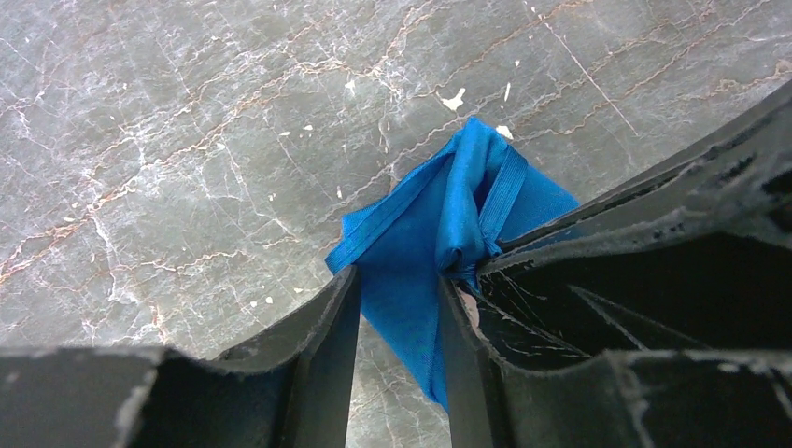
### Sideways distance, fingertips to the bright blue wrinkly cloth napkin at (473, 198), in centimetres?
2.6 cm to the right

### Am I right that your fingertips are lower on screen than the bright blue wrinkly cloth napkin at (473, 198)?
yes

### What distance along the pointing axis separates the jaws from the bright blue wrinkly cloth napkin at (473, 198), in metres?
0.013 m

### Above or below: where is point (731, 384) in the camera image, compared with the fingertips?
below

